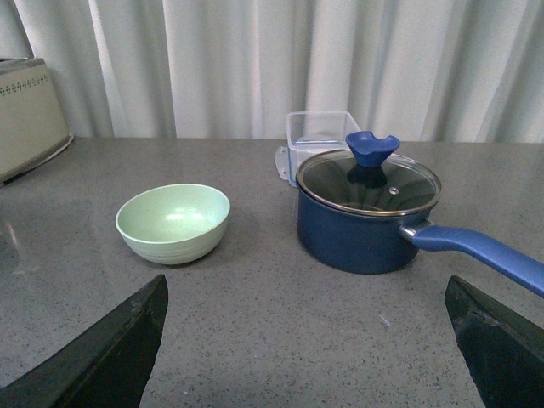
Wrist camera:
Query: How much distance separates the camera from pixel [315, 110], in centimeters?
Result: It's 73.9cm away.
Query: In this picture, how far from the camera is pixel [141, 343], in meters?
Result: 0.083m, roughly.
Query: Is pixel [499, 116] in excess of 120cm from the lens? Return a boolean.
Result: false
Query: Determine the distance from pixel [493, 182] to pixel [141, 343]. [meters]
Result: The distance is about 0.675m.
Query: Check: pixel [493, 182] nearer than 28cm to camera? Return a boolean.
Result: false
